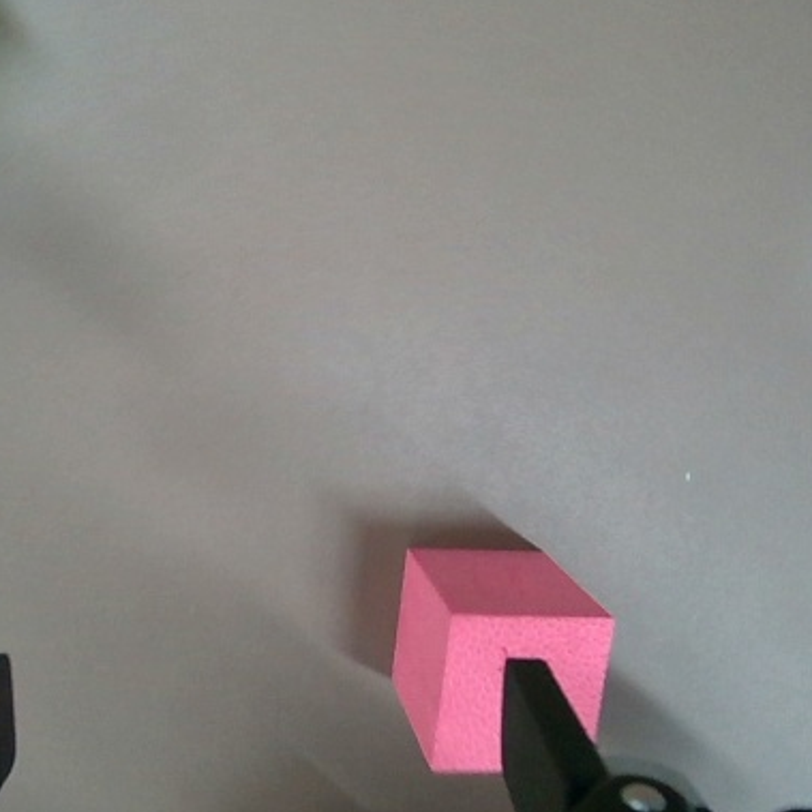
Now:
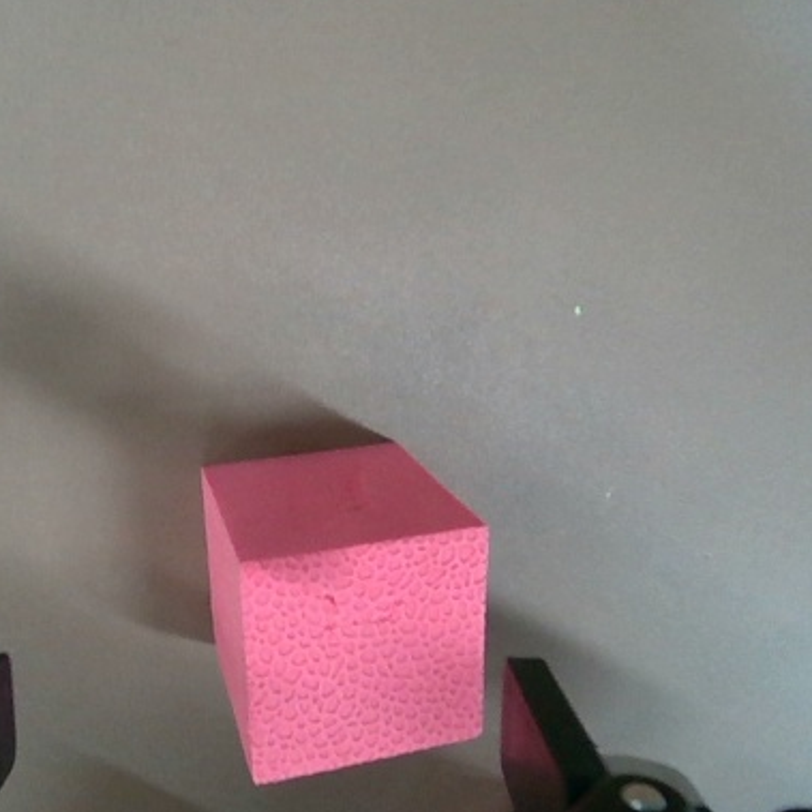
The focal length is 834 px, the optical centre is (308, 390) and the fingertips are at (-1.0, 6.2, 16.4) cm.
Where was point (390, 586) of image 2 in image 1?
[544, 648]
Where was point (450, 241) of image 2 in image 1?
[603, 416]
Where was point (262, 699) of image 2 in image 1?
[448, 710]
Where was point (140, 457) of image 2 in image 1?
[366, 535]
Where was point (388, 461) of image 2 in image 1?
[541, 564]
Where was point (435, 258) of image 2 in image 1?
[590, 426]
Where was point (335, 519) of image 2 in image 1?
[508, 597]
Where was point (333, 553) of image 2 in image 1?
[509, 619]
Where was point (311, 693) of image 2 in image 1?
[480, 713]
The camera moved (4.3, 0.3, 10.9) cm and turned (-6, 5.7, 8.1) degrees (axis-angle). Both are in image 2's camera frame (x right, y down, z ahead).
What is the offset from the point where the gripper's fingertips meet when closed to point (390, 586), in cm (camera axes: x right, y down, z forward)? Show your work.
Same point in image 1: (544, 648)
Lens distortion: small
With the camera's turn undone = (544, 648) rotated by (6, -5.7, -8.1) degrees = (478, 522)
Parallax in x = 478 - 390 = 88 px
Pixels from centre = 478 - 308 = 170 px
Depth = (focal length * move right - pixels from centre * move ahead) / parallax = (834 * 4.3 - 170 * 10.9) / 88 = (3586.2 - 1853) / 88 = 1733.2 / 88 = 19.7 cm
Right of the camera = (x - centre x) * depth / focal length = (390 - 308) * 19.7 / 834 = 1.9 cm
Down from the camera = (y - centre y) * depth / focal length = (586 - 390) * 19.7 / 834 = 4.6 cm
From the fingertips = (right, down, depth) - fingertips = (1.9, 4.6, 19.7) - (-1.0, 6.2, 16.4) = (2.9, -1.6, 3.3) cm
Would closing now pinch that exact spot? no
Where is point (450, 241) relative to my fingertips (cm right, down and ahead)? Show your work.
Same point in image 1: (603, 416)
Lens distortion: small
With the camera's turn undone = (603, 416) rotated by (6, -5.7, -8.1) degrees = (508, 294)
Parallax in x = 508 - 450 = 58 px
Pixels from centre = 508 - 308 = 200 px
Depth = (focal length * move right - pixels from centre * move ahead) / parallax = (834 * 4.3 - 200 * 10.9) / 58 = (3586.2 - 2180) / 58 = 1406.2 / 58 = 24.2 cm
Right of the camera = (x - centre x) * depth / focal length = (450 - 308) * 24.2 / 834 = 4.1 cm
Down from the camera = (y - centre y) * depth / focal length = (241 - 390) * 24.2 / 834 = -4.3 cm
From the fingertips = (right, down, depth) - fingertips = (4.1, -4.3, 24.2) - (-1.0, 6.2, 16.4) = (5.1, -10.5, 7.8) cm
Would closing now pinch that exact spot? no
